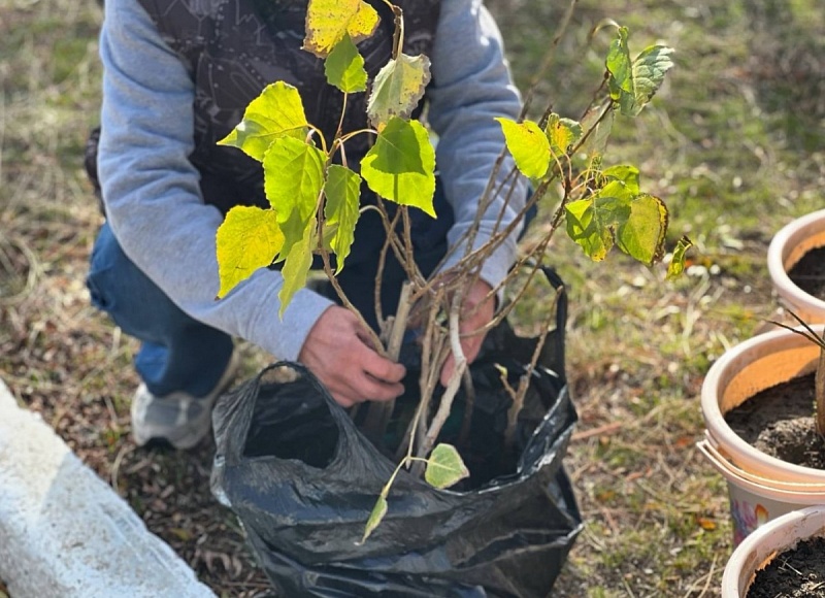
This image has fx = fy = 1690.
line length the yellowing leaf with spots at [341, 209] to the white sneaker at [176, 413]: 1.04 meters
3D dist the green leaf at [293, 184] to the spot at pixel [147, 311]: 0.90 meters
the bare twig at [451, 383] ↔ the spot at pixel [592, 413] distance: 0.72 meters
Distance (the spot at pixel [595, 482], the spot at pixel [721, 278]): 0.61 meters
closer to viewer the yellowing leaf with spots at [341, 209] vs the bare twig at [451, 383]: The yellowing leaf with spots
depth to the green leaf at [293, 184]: 1.65 meters
